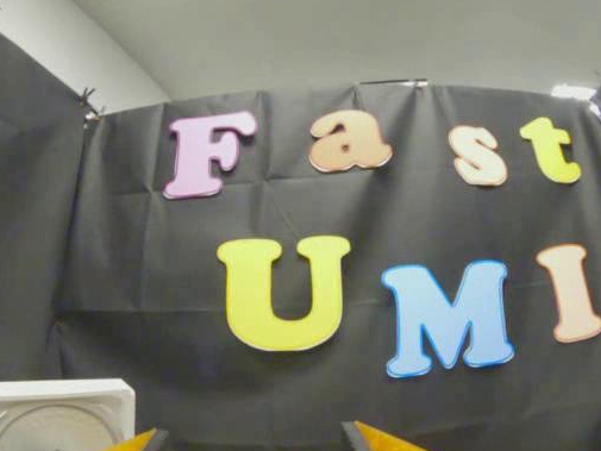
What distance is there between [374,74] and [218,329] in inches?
107.33

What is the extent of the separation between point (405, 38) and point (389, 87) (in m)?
1.592

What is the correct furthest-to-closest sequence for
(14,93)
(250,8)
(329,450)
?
(250,8)
(14,93)
(329,450)

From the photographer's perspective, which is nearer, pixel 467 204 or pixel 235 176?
pixel 467 204

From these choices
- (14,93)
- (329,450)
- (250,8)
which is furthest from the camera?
(250,8)

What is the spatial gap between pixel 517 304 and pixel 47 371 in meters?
1.385

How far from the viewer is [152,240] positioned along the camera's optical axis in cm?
108.9

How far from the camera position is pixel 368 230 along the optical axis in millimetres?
1034

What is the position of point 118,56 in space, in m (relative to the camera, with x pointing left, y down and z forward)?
(1.441, -1.651, 2.615)

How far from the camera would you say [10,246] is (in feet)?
2.849

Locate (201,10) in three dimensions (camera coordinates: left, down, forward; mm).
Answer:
(671, -1870, 2369)

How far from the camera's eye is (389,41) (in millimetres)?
2484

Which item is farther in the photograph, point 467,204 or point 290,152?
point 290,152

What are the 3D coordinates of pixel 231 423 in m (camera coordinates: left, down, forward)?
(0.167, 0.571, 0.837)

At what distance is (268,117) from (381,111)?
0.384 meters

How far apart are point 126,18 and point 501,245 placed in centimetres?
304.5

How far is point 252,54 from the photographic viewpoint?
112.41 inches

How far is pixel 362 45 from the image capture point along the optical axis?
260.0 cm

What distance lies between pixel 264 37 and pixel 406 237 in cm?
244.3

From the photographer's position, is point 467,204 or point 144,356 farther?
point 467,204

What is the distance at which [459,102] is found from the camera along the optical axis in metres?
1.177

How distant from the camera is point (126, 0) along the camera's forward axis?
2.179 metres

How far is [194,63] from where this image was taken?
298.8 centimetres
